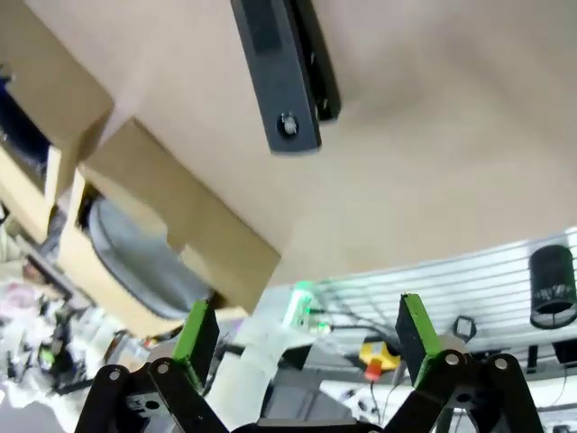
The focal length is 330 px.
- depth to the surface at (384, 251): 32.1 centimeters
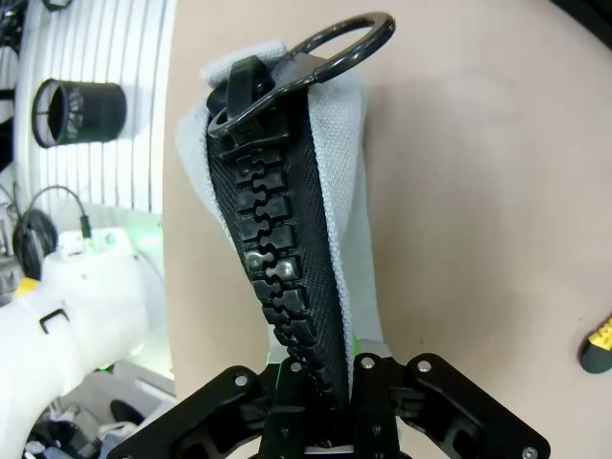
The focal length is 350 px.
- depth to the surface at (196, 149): 9.5 centimeters
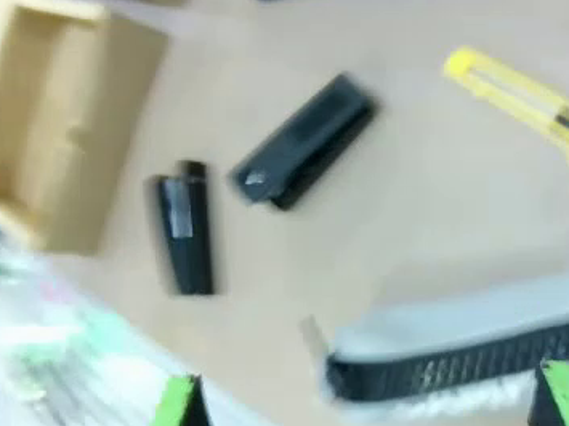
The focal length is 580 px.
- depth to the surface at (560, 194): 37.3 centimeters
